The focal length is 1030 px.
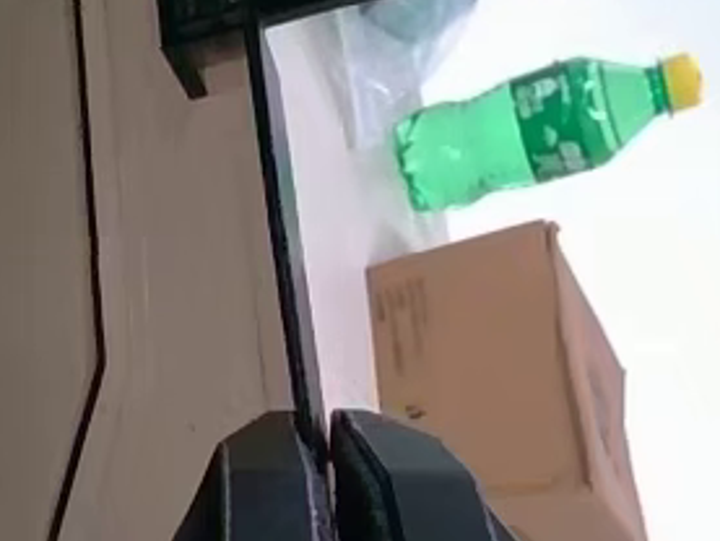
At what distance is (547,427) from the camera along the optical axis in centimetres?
49.7

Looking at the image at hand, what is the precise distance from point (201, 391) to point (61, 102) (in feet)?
0.147

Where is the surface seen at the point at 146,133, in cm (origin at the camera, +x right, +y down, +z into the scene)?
(-2.8, -1.8, 13.4)

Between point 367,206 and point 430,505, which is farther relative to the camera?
point 367,206

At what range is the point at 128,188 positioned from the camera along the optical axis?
13.1 cm

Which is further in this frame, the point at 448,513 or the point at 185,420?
the point at 185,420

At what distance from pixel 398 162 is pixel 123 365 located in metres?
0.550

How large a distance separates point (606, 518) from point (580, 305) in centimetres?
11.2

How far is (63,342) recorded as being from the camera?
0.126 metres

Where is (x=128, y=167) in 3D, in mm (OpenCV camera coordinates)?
(-30, -13, 132)

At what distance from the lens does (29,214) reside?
132 mm

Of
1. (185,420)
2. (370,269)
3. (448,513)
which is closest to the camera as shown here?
(448,513)

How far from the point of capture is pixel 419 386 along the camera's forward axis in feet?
1.678

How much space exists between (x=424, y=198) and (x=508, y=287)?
162 mm

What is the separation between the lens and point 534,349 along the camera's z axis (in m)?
0.511

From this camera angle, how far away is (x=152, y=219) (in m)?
0.129

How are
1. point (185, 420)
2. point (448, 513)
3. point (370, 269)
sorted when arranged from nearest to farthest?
1. point (448, 513)
2. point (185, 420)
3. point (370, 269)

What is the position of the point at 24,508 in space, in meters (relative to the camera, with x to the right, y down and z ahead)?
(-0.041, 0.029, 0.122)

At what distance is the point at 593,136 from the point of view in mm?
641

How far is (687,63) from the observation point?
0.655m

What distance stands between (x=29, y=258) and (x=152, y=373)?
0.023m

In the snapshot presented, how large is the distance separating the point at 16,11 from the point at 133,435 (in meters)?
0.062
